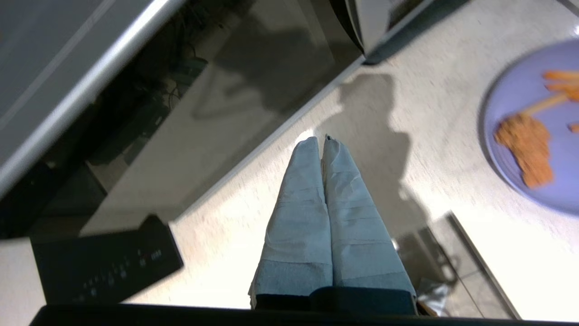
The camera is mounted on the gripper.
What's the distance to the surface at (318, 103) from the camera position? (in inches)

It's about 16.1 in away.

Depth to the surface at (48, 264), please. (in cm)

57.4 cm from the camera.

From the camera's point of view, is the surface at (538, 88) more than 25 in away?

No

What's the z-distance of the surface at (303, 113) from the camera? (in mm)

Approximately 407 mm.

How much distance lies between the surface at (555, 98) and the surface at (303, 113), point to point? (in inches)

About 11.5 in apart.

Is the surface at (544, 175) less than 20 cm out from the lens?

No

